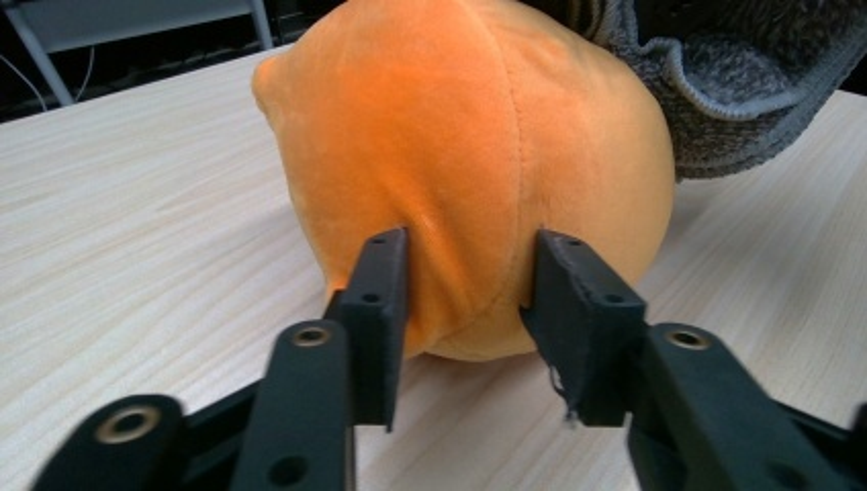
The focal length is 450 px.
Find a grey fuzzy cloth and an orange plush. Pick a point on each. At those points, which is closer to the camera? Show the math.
Grey fuzzy cloth: pixel (741, 76), depth ≈ 14.4 cm
Orange plush: pixel (471, 131), depth ≈ 11.0 cm
Compare the depths: 11.0 < 14.4
Closer: orange plush
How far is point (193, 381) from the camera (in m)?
0.154
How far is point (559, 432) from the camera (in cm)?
14.1
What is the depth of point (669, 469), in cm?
6.2
